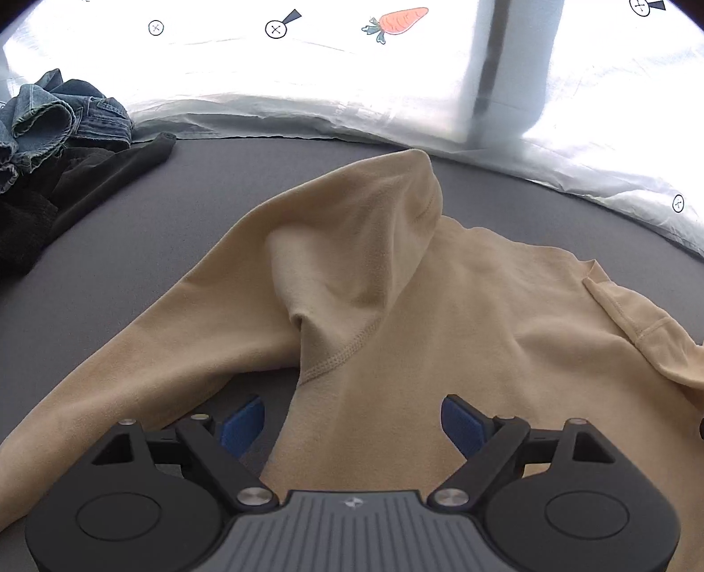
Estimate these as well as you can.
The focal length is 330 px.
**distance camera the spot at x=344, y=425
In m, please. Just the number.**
0.151

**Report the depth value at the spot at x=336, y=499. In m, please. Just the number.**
0.056

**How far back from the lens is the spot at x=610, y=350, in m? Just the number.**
0.185

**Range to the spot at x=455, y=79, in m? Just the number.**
0.295

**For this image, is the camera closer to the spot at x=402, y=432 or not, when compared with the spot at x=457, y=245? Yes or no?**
Yes.

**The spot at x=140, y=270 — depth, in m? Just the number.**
0.233

